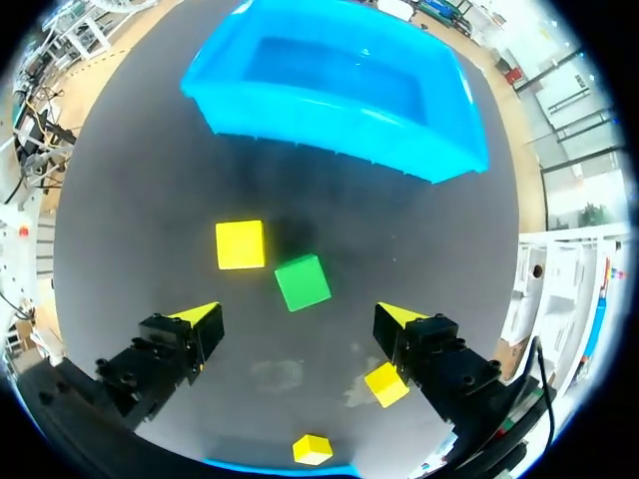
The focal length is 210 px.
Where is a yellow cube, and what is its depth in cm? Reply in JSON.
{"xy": [241, 239], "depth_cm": 12.7}
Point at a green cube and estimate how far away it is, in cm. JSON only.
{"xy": [303, 283], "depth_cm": 13.1}
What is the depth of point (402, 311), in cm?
8.6
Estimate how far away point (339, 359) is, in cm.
15.6
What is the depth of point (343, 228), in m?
0.163
